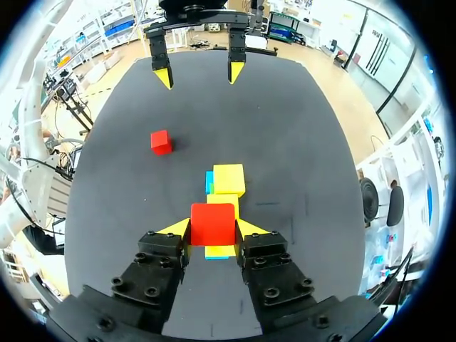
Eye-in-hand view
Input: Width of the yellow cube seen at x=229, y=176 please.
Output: 30 millimetres
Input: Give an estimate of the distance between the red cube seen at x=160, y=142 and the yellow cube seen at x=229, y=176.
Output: 145 millimetres
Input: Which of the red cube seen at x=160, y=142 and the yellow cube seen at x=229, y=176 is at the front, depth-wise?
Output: The yellow cube
